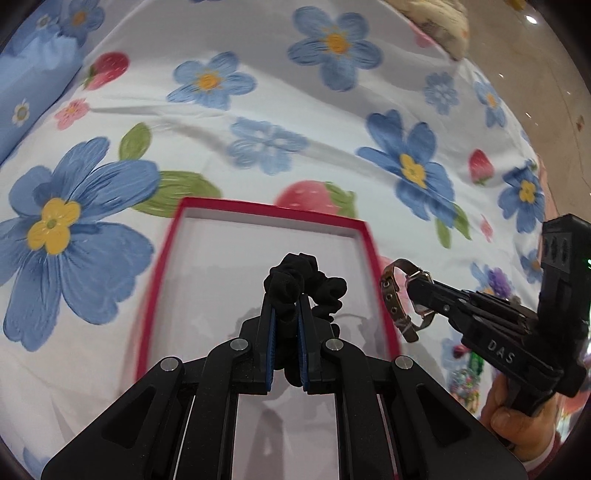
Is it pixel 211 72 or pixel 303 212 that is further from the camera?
pixel 211 72

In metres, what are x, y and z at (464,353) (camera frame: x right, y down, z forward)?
(0.250, 0.154, 0.215)

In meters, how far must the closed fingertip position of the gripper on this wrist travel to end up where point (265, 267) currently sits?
0.089

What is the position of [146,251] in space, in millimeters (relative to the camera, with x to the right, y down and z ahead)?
(-129, 8, 184)

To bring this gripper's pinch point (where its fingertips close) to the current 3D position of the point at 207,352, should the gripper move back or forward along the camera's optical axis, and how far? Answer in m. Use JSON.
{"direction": "forward", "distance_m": 0.027}

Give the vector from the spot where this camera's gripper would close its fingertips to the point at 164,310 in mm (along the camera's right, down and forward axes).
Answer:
(-98, 21, 32)

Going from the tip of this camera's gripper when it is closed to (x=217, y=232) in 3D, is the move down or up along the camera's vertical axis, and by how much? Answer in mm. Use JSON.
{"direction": "up", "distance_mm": 45}

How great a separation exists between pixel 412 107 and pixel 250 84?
329mm

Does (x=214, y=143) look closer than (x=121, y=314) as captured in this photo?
No

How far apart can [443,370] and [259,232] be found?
0.912ft

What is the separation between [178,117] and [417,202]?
0.413 meters

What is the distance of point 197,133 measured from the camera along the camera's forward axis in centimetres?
27.1

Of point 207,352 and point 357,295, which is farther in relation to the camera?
point 357,295

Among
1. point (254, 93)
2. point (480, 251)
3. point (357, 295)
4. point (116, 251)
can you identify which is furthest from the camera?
point (480, 251)

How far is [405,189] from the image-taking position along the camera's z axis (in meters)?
0.349

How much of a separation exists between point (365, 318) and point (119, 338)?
0.228 metres

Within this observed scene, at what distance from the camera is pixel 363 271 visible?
0.802 ft

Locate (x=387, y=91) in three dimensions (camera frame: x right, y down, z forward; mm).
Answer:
(200, -296, 339)

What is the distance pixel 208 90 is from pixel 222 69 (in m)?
0.049

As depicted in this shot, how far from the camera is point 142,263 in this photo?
0.177 m

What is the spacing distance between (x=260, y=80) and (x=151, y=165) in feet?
0.752

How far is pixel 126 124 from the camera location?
0.242 metres

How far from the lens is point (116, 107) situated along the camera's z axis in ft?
0.786

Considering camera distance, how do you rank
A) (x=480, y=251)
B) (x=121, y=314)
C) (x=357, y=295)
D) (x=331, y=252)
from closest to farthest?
1. (x=121, y=314)
2. (x=357, y=295)
3. (x=331, y=252)
4. (x=480, y=251)

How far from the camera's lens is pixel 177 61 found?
269mm

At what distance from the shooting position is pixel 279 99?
0.325 meters

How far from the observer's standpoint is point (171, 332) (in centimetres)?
15.6
